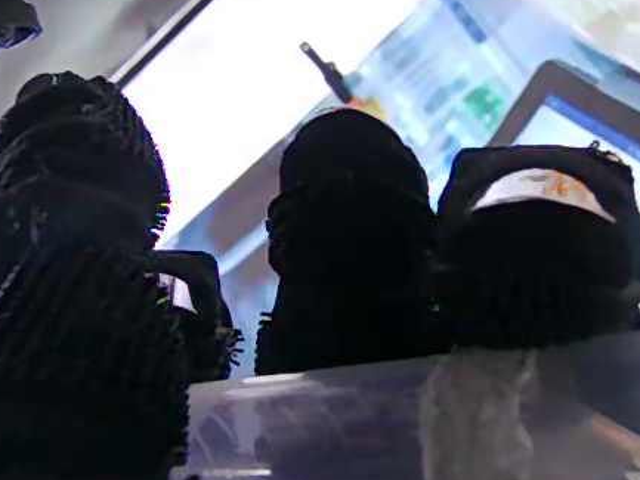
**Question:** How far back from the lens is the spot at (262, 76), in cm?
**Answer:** 128.2 cm.

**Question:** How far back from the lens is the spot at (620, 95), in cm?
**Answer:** 86.3 cm.

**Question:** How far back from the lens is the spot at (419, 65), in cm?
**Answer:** 106.7 cm.

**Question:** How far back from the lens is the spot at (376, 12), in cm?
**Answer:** 115.9 cm.

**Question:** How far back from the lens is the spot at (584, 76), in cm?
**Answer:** 90.7 cm.

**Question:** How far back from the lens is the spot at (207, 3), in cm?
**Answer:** 154.9 cm.

